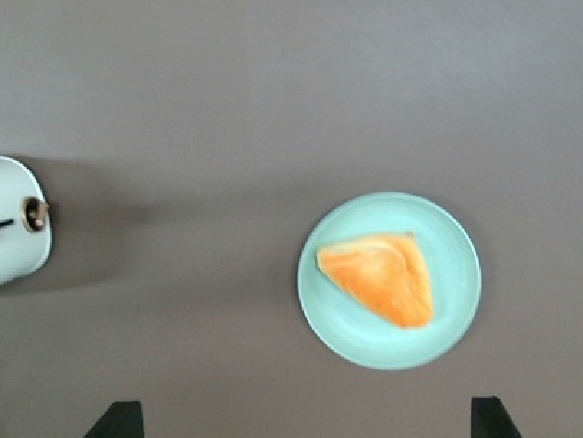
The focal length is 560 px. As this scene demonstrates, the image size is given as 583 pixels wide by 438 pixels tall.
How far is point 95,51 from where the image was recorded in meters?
0.614

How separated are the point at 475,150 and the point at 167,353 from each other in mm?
425

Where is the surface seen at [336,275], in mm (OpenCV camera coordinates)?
(49, 61, 601)

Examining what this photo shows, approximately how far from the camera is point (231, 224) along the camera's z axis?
2.079 ft

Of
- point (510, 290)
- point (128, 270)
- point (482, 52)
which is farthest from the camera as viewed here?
point (128, 270)

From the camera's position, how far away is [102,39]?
61.1 cm

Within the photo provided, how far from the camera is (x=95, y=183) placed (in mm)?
643

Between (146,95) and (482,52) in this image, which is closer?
(482,52)

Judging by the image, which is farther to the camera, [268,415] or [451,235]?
[268,415]

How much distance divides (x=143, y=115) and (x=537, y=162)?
1.425 feet

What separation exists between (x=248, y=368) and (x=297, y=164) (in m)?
0.247

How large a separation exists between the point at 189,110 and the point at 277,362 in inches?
12.00

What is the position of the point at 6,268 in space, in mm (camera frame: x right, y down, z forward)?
(-281, 49, 580)

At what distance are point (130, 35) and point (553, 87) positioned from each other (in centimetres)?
45.7

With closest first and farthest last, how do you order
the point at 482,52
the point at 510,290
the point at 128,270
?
the point at 482,52 → the point at 510,290 → the point at 128,270

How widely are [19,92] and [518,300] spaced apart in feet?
1.977

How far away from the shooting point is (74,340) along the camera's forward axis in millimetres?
684

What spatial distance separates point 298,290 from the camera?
0.638 metres

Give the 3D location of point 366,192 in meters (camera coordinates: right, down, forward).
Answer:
(0.083, -0.030, 0.609)

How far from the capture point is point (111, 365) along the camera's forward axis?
26.97 inches

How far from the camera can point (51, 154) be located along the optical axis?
0.643 m

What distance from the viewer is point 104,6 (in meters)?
0.604
